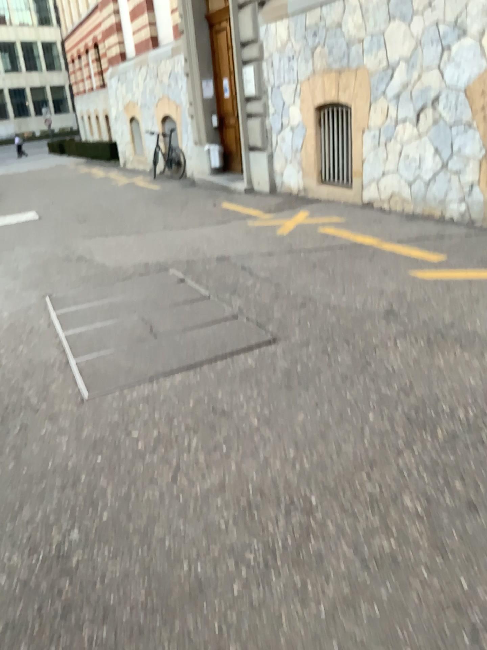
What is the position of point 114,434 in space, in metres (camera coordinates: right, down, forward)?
(-0.59, 0.54, 2.51)

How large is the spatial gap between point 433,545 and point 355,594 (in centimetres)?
30

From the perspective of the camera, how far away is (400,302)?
3541 millimetres

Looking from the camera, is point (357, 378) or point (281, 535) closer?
point (281, 535)

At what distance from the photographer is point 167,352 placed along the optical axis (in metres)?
3.27

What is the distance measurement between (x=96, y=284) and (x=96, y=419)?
7.77 ft

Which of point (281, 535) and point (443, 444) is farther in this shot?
point (443, 444)

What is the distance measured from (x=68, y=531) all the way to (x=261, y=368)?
4.31 feet

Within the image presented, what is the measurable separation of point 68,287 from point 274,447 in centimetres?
320

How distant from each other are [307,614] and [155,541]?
0.59 meters

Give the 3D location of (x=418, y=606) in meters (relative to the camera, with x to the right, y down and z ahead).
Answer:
(0.48, 0.79, 1.48)

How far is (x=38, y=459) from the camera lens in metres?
2.41

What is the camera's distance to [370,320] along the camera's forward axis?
334cm

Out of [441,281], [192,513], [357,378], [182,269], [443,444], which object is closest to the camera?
[192,513]

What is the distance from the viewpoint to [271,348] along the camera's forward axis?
3.15 m

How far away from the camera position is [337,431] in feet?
7.50

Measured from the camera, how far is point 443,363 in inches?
106

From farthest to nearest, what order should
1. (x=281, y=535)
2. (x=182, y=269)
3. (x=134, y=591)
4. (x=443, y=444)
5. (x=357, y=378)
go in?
1. (x=182, y=269)
2. (x=357, y=378)
3. (x=443, y=444)
4. (x=281, y=535)
5. (x=134, y=591)

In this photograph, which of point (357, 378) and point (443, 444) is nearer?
point (443, 444)

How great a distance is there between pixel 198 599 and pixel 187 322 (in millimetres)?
2262

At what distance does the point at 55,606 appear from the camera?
165cm

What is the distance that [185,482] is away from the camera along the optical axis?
6.92 feet

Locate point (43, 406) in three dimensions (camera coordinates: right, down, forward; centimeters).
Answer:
(-105, 47, 287)
